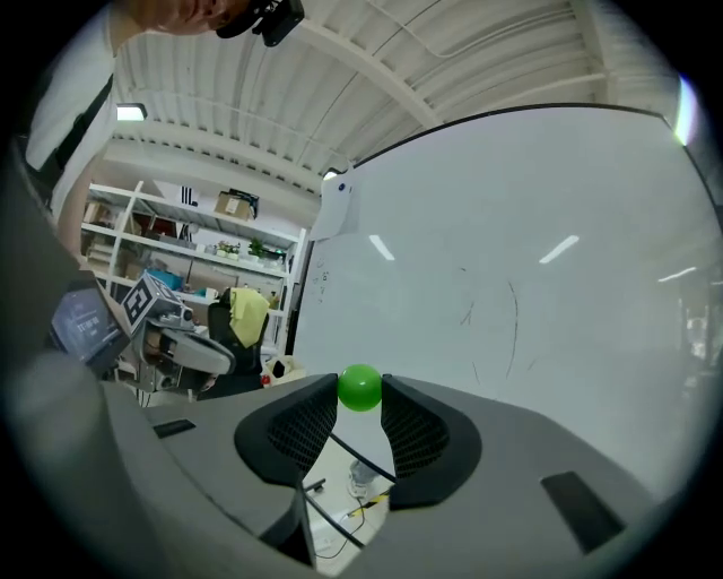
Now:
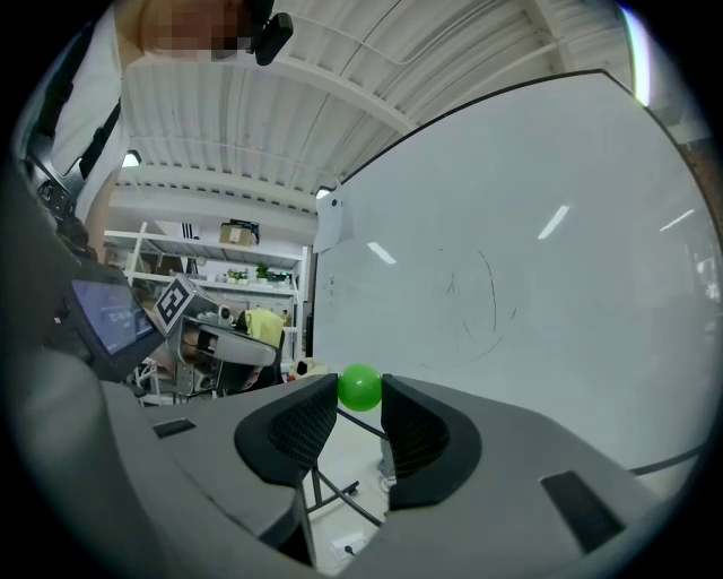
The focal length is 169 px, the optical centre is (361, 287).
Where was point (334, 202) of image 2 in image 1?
[342, 187]
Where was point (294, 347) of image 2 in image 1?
[277, 332]
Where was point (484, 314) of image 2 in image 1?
[499, 360]
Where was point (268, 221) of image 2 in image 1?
[269, 195]
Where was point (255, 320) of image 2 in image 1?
[240, 300]
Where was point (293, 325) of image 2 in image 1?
[279, 308]
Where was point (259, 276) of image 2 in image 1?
[251, 253]
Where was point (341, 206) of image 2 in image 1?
[349, 193]
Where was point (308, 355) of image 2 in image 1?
[288, 353]
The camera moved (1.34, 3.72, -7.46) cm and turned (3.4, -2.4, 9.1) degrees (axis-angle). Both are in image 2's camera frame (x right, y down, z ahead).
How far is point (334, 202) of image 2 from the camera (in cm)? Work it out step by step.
Same point in image 1: (342, 187)
Lens distortion: too large to triangulate
Estimated depth ≈ 67.2 cm
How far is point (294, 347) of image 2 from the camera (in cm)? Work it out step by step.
Same point in image 1: (277, 332)
Lens distortion: small
Corrected for the turn = (277, 332) rotated by (-3.4, 2.4, -9.1) degrees = (293, 354)
Disparity in y = 354 - 347 = 7 px, too small to triangulate
Estimated depth ≈ 186.9 cm
